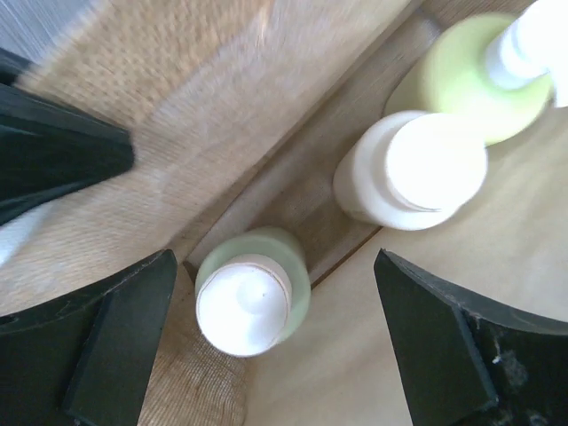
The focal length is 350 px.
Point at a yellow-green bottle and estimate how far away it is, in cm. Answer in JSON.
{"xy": [490, 70], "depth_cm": 16.8}
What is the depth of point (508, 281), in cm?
16.8
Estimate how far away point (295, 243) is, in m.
0.298
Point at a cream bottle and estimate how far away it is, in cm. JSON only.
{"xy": [417, 166], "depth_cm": 15.9}
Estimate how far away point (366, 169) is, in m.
0.187
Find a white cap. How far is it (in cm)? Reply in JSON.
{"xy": [243, 308], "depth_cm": 16.6}
